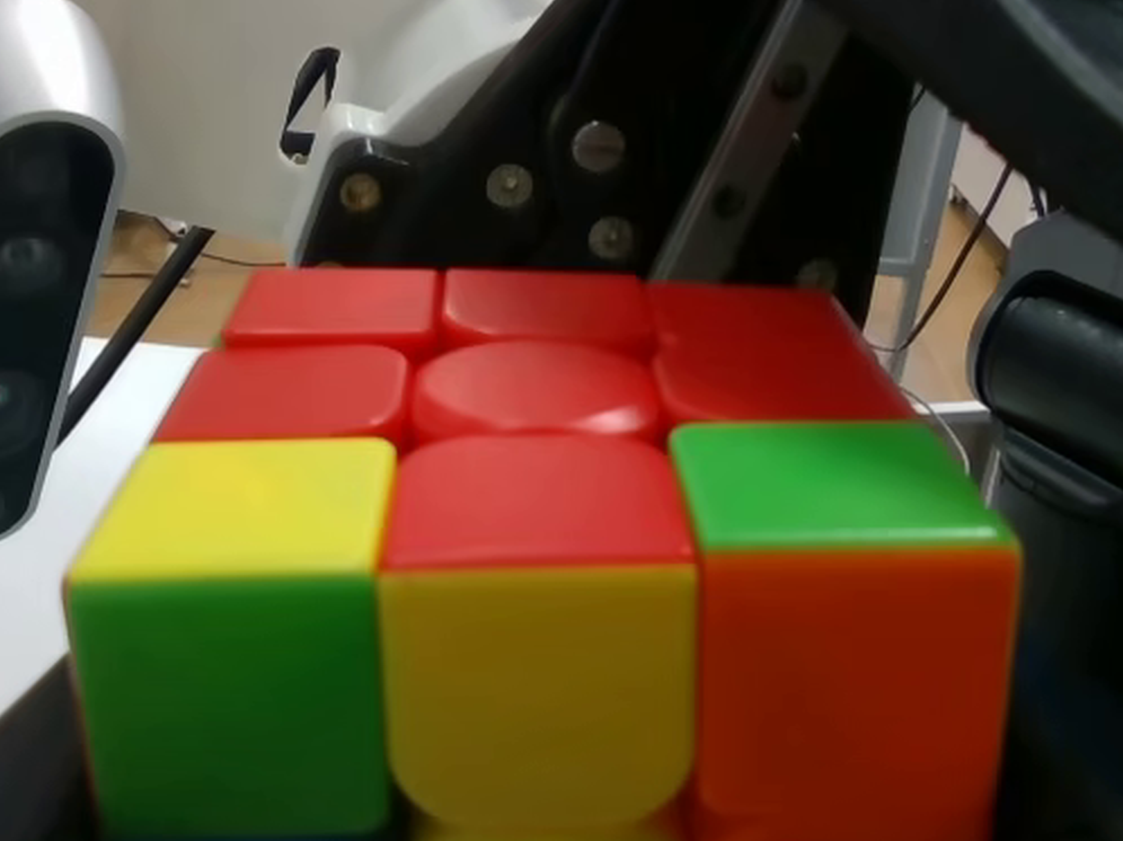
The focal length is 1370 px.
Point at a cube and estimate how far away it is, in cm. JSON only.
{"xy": [217, 589], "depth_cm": 7.7}
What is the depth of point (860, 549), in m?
0.077
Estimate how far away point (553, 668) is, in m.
0.079
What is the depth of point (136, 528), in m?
0.082
